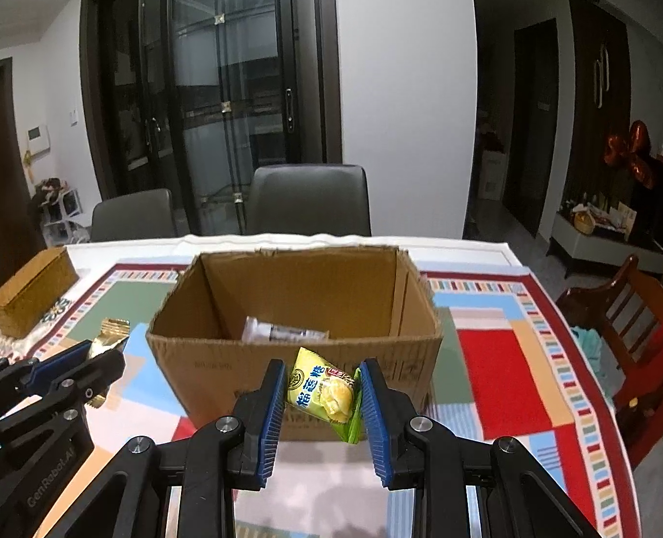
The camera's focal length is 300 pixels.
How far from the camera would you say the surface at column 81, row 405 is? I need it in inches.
I'd estimate 3.5 in.
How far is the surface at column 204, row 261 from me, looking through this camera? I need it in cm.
Maybe 32.7 cm.
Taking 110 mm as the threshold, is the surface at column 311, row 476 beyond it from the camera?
yes
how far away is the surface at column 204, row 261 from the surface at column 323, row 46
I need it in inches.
46.3 in or so.
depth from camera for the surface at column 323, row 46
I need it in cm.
102.4 cm or so.
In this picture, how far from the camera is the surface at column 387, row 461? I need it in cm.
Roughly 6.5 cm from the viewpoint.
